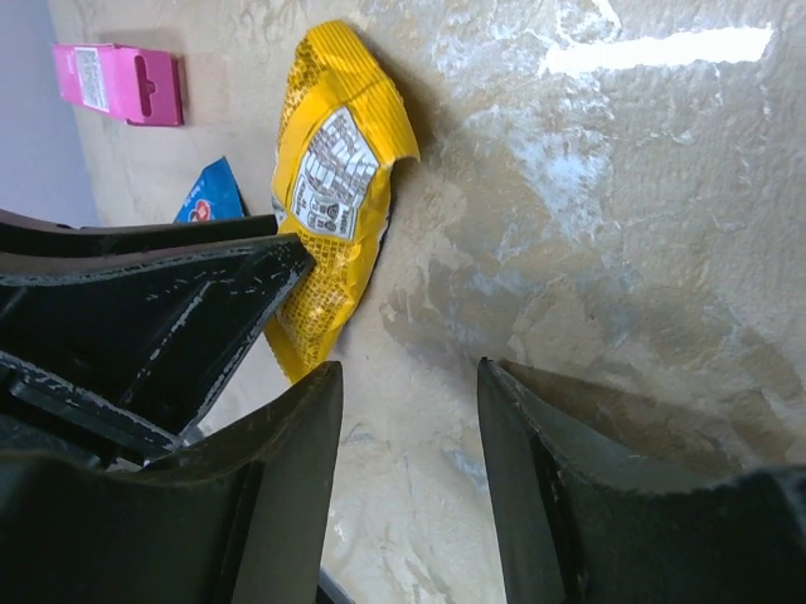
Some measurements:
[request] Does the blue packet at <214, 198> appear to the left or to the right of the yellow packet at <345, 128> in the frame?
[reply] Left
[request] The yellow packet at <345, 128> stays put while the blue packet at <214, 198> is moved to it. Is that move closer to the camera or farther from the camera?
[reply] Closer
